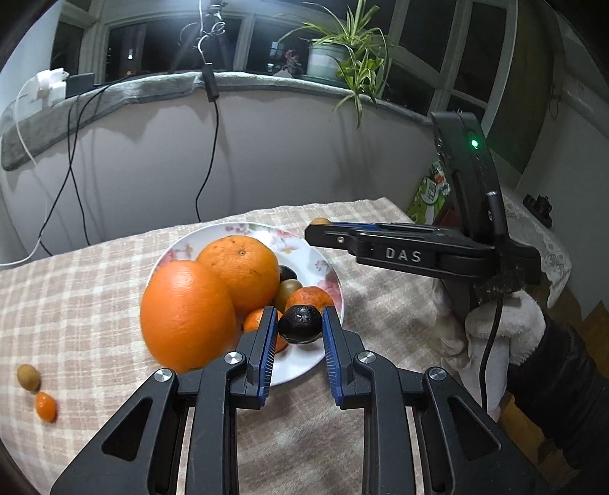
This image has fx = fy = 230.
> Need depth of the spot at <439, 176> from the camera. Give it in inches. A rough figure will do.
26 inches
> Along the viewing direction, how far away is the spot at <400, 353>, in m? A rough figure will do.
0.21 meters
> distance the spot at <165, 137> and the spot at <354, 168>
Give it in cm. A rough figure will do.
45 centimeters
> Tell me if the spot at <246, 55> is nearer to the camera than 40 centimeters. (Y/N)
N
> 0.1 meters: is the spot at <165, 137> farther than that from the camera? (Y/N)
Y
